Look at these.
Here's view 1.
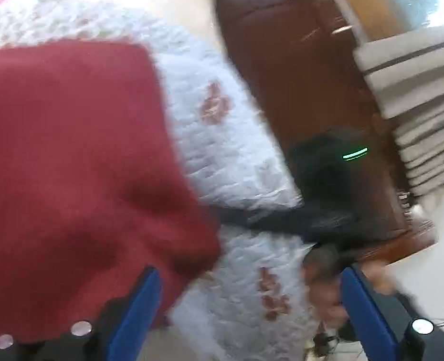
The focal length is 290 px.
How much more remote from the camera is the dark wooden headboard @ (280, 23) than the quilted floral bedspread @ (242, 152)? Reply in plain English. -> 442 mm.
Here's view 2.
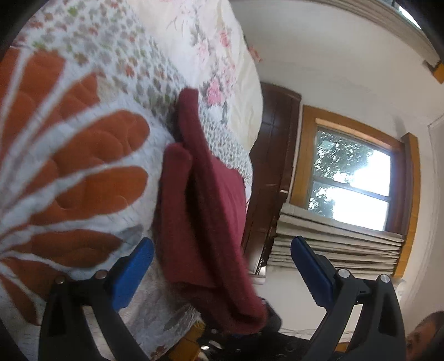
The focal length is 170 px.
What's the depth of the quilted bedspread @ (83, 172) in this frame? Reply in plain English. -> Roughly 62 mm from the viewpoint.
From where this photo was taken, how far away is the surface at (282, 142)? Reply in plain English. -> It's 1413 mm away.
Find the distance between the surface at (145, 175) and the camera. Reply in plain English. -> Close to 110 mm.
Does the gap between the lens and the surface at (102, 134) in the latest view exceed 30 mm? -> Yes.
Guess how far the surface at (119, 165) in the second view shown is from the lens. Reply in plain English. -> Maybe 85 mm.
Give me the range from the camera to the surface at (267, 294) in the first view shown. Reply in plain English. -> I'd estimate 448 mm.
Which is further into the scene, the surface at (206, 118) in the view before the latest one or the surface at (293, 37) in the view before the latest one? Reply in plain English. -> The surface at (293, 37) in the view before the latest one is the more distant one.
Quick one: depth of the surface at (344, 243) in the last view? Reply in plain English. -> The camera is 1159 mm from the surface at (344, 243) in the last view.
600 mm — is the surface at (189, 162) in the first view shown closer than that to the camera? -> Yes.
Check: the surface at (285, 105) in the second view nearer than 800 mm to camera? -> No.
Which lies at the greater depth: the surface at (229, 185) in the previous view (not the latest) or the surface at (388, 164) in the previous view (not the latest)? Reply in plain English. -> That would be the surface at (388, 164) in the previous view (not the latest).
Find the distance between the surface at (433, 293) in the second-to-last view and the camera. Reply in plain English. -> It's 921 mm away.
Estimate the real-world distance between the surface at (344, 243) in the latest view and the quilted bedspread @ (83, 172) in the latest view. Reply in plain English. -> Somewhere around 1659 mm.
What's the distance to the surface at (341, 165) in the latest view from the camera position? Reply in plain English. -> The camera is 1452 mm from the surface at (341, 165) in the latest view.
